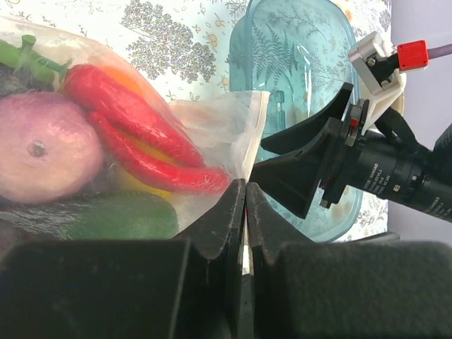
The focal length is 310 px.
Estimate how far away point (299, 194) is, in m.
0.287
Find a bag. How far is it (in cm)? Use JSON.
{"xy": [103, 160], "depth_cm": 22.8}
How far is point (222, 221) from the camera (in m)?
0.095
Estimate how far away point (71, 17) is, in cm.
30.5
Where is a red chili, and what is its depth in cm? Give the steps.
Location: (87, 85)
Edge pixels: (126, 131), (146, 102)
Apparent size = sqrt((146 - 126)^2 + (131 - 102)^2) = 35 px
Physical size ≈ 2.7 cm
Distance from the camera = focal length * physical size / apparent size = 310 * 2.7 / 35 = 23.9 cm
